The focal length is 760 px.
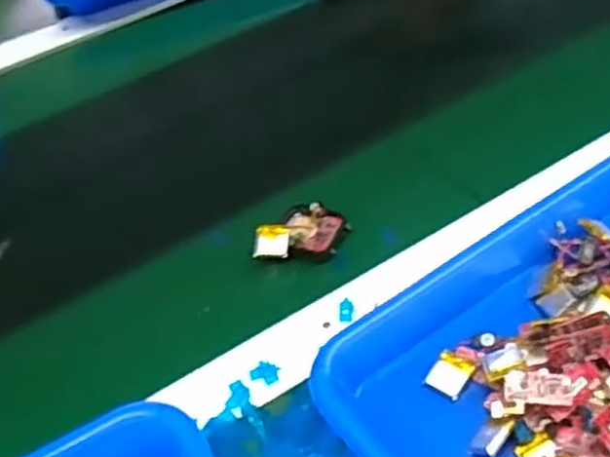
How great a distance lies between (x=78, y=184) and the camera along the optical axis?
119.0 cm

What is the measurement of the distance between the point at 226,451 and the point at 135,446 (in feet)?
0.15

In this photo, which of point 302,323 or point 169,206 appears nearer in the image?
point 302,323

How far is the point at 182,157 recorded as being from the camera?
1197mm

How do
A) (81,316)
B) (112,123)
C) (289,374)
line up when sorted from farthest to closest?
(112,123) → (81,316) → (289,374)

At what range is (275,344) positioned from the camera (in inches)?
16.39

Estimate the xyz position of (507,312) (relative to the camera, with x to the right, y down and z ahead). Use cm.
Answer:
(11.1, 4.6, 41.0)

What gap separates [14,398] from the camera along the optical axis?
0.43 meters

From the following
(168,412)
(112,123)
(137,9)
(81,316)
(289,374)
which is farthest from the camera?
(112,123)

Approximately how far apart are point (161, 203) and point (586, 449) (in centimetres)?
97.6

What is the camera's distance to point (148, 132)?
1169 mm

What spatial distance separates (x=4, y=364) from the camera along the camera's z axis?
1.440 ft

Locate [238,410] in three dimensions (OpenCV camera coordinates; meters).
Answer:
(-0.034, 0.094, 0.391)

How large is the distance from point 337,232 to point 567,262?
13.9 cm

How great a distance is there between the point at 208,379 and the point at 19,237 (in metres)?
0.87

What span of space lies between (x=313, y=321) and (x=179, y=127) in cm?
79.6

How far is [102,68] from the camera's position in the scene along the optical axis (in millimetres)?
740

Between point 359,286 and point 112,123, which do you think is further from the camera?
point 112,123

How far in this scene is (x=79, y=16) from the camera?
69.7 centimetres

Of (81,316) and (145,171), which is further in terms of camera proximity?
(145,171)

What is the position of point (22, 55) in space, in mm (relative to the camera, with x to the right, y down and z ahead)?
(-247, -152, 684)

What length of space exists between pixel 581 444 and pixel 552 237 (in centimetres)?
12.4

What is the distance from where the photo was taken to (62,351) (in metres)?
0.44
